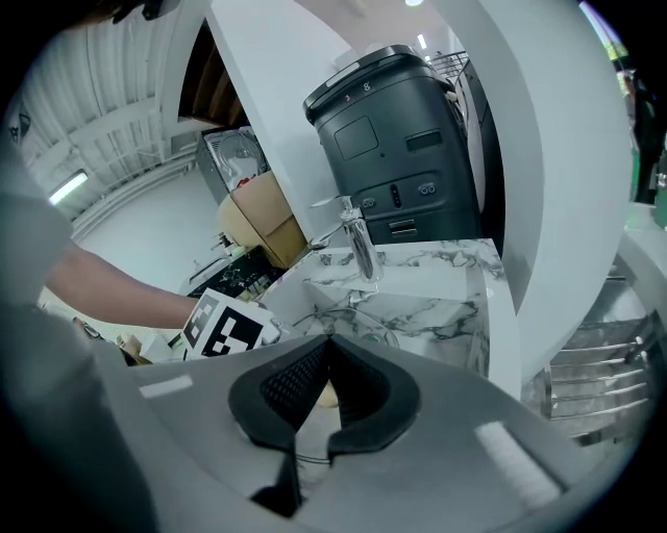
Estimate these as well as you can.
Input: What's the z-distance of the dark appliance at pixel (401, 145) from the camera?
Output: 43.0 cm from the camera.
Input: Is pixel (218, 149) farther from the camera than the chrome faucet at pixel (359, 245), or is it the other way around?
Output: It's pixel (218, 149).
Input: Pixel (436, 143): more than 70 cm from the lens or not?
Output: Nope
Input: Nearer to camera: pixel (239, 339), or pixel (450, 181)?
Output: It looks like pixel (239, 339) is nearer.
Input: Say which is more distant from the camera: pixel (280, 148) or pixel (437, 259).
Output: Pixel (280, 148).
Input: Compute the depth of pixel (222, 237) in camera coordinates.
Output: About 98.4 cm.
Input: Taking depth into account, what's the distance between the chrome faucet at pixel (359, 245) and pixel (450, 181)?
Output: The distance is about 44.4 cm.
